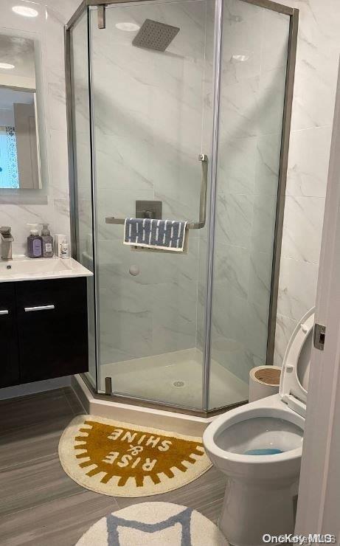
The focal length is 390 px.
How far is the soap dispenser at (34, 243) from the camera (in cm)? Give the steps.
Edges: (34, 223), (34, 258)
True size ≈ 20.5 cm
Apparent size = 258 - 223 = 35 px
Depth = focal length * true size / apparent size = 390 * 20.5 / 35 = 228.4 cm
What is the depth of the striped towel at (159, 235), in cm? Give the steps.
Edges: (123, 231), (185, 237)
True size ≈ 33.1 cm
Apparent size = sqrt((185 - 123)^2 + (237 - 231)^2) = 62 px
Depth = focal length * true size / apparent size = 390 * 33.1 / 62 = 208.2 cm
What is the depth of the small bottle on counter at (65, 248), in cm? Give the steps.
Edges: (65, 240), (65, 258)
True size ≈ 10.8 cm
Apparent size = 258 - 240 = 18 px
Depth = focal length * true size / apparent size = 390 * 10.8 / 18 = 234.0 cm
